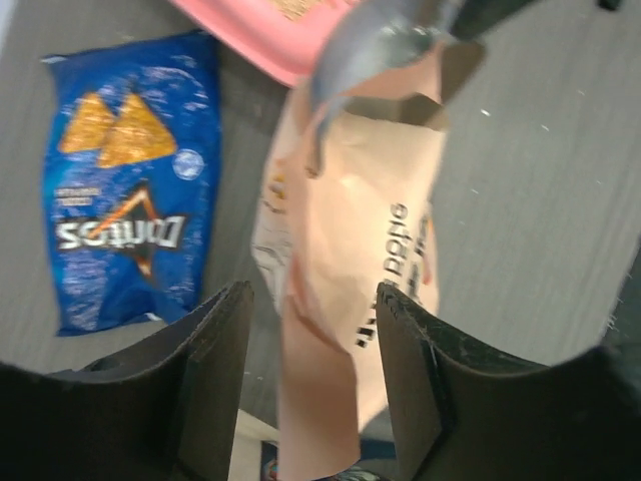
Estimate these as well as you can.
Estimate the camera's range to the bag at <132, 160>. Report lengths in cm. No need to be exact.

38 cm.

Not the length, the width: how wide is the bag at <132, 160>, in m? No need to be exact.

0.16 m.

